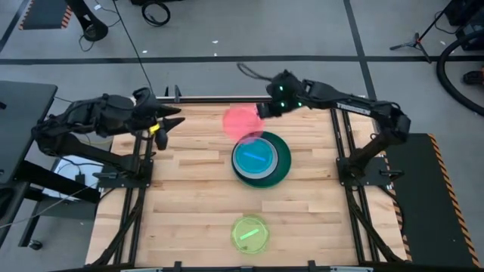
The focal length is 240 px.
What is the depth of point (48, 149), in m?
0.68
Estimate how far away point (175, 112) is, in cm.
70.5
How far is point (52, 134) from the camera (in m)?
0.63
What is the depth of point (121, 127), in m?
0.59
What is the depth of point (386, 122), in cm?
66.7
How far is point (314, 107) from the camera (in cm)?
73.3
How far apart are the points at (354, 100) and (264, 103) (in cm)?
27.1
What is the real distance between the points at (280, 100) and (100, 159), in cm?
64.6
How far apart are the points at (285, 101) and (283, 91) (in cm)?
5.8
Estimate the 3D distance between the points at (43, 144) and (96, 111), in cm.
28.4
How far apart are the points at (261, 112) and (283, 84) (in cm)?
11.9
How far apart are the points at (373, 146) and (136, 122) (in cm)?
72.8
